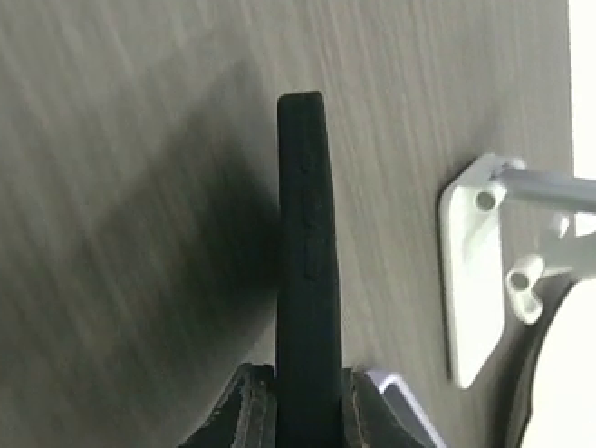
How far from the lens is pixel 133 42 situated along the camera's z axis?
0.559ft

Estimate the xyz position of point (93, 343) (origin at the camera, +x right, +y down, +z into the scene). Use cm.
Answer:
(-4.7, 2.8, 16.2)

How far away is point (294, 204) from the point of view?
0.15 m

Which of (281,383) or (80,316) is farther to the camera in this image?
(80,316)

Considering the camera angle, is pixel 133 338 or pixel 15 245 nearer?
pixel 15 245

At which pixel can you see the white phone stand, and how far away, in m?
(557,247), 0.327 m

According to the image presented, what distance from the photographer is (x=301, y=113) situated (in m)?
0.18

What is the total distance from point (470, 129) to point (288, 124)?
204mm

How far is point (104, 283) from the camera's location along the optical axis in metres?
0.17

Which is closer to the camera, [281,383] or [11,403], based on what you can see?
[281,383]

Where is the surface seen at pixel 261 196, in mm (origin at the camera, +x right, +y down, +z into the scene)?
(-11, -8, 215)

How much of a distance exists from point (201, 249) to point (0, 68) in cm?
7.0

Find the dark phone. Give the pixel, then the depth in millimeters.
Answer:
[305, 220], 150 millimeters

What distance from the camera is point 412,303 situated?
1.022 ft

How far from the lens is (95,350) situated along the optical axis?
0.16 metres

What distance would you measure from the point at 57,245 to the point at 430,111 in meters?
0.20

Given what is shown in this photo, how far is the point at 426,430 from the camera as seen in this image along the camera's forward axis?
12.09 inches

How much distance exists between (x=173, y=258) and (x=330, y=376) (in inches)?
2.90

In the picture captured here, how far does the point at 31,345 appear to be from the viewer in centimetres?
15.0
